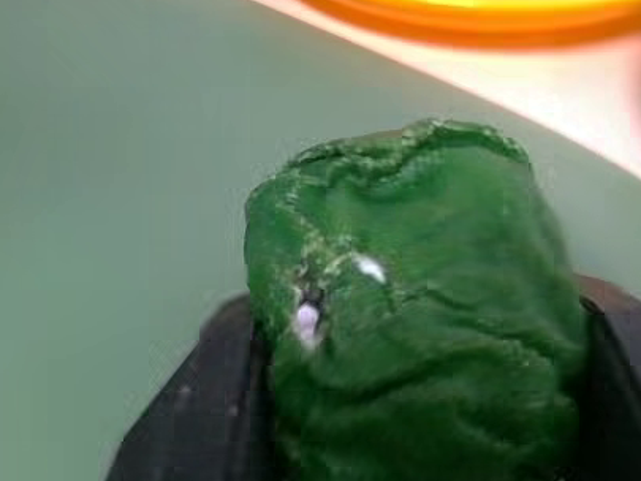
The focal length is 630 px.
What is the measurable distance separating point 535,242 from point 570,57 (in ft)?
0.511

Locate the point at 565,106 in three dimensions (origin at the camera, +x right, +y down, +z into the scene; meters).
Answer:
(0.073, -0.040, 0.185)

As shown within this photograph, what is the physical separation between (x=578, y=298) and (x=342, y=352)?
29 mm

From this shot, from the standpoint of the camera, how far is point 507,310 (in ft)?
0.213

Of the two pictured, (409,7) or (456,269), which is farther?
(409,7)

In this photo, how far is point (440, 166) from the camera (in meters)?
0.075

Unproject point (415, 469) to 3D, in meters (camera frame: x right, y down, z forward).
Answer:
(0.010, 0.024, 0.064)

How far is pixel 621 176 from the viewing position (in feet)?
0.522

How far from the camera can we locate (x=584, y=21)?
0.203 metres

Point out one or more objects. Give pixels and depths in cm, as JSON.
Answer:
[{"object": "bumpy dark green vegetable", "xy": [413, 367], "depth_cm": 6.2}]

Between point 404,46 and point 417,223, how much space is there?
0.512 ft

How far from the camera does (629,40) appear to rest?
0.681 ft

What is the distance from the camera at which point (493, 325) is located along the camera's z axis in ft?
0.209

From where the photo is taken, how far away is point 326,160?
79mm

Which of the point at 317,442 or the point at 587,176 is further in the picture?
the point at 587,176

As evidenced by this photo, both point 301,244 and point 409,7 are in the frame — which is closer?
point 301,244

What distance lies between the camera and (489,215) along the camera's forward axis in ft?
0.230
